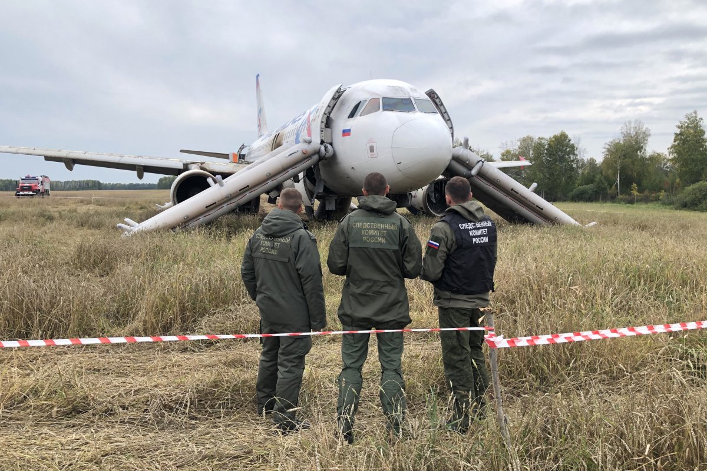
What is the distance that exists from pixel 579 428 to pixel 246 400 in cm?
224

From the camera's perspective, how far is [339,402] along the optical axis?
3.17 meters

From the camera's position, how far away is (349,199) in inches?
572

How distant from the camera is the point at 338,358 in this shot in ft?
14.3

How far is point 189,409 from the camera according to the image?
11.1 feet

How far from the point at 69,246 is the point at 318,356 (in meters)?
7.16

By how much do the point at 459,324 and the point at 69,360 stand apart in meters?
3.35

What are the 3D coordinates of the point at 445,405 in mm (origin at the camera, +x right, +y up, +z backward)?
(654, -1213, -3484)

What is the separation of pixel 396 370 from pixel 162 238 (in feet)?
23.3

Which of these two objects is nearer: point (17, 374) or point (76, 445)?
point (76, 445)

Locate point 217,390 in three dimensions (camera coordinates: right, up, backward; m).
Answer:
(-1.01, -1.15, -3.61)

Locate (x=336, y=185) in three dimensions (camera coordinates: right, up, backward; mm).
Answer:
(-415, 1232, -12078)

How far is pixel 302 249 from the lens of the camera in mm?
3396

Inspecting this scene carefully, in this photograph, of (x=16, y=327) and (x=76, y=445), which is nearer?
(x=76, y=445)

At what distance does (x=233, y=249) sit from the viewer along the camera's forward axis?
8.43 meters

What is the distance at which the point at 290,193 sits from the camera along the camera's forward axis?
144 inches

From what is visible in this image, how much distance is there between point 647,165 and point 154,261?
2395 inches

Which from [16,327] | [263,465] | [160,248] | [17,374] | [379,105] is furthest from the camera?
[379,105]

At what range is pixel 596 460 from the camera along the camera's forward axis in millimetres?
2346

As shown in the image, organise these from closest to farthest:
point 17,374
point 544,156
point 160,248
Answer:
1. point 17,374
2. point 160,248
3. point 544,156

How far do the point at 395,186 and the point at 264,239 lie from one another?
7076 millimetres

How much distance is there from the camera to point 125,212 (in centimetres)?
2069

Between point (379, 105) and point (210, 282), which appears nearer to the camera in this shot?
point (210, 282)
